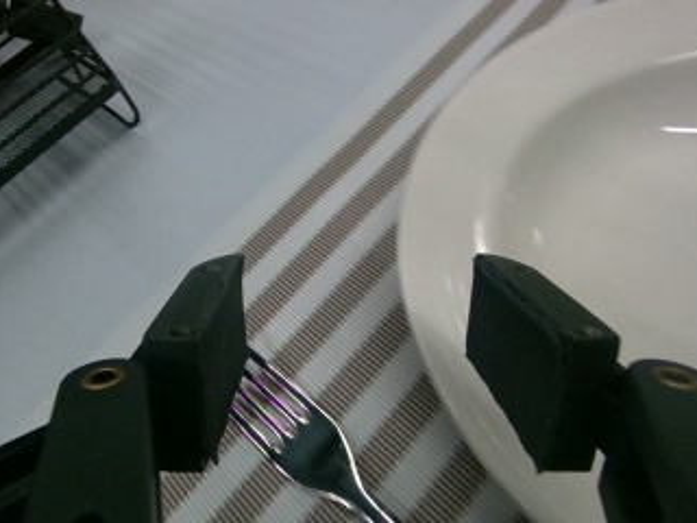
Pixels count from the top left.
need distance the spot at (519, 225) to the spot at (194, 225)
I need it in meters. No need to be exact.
about 0.14 meters
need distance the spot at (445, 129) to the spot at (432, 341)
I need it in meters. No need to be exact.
about 0.08 meters
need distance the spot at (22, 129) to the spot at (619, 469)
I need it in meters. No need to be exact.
about 0.25 meters
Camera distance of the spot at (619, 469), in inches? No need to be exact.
about 3 inches
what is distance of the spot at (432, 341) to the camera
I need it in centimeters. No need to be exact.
about 13 centimeters
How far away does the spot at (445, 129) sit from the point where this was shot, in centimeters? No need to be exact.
about 17 centimeters
